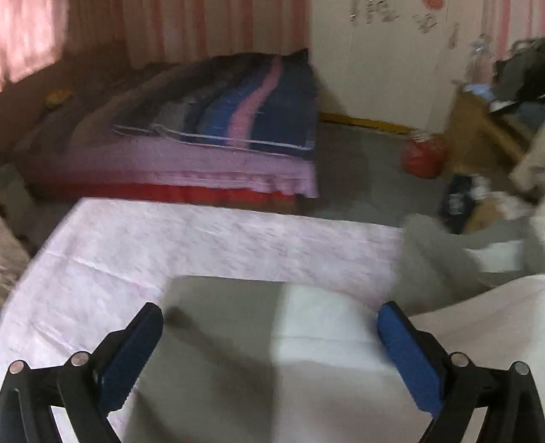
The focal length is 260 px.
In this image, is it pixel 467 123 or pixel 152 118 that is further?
pixel 467 123

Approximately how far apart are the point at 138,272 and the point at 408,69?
2.454 metres

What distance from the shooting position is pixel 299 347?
0.407 feet

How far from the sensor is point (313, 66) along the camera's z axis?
1.947 meters

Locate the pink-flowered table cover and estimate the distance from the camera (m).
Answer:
(183, 248), 0.233 m

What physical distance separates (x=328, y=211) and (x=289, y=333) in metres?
1.278

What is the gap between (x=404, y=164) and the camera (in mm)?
1730

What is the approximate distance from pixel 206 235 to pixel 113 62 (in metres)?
3.250

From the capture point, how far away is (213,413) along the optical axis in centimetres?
10.2

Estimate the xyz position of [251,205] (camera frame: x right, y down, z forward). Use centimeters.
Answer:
(-9.5, -7.3, 120.4)

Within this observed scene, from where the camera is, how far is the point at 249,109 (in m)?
1.033

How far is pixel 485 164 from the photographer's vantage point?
50.07 inches

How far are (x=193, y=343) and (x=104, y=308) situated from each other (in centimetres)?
11.6

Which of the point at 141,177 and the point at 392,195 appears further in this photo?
the point at 392,195

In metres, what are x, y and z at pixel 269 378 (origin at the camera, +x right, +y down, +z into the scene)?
(-0.001, 0.079, 0.116)

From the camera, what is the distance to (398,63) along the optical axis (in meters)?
1.760

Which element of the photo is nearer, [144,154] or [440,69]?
[144,154]

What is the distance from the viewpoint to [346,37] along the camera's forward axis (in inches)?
67.30
